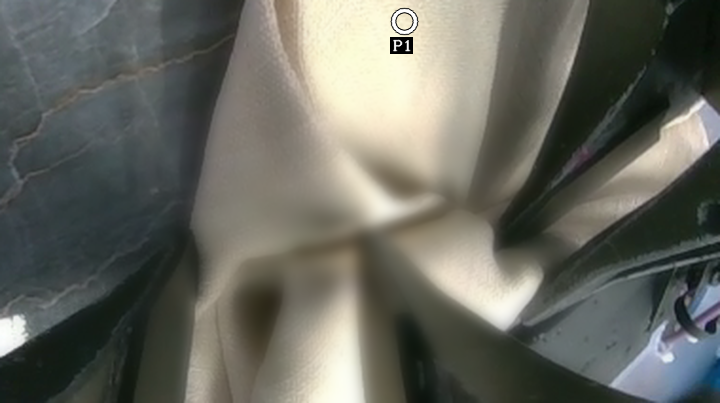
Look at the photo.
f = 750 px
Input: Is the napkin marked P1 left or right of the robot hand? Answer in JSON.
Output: {"result": "right"}
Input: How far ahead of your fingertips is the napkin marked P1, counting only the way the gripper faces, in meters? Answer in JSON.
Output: {"result_m": 0.048}
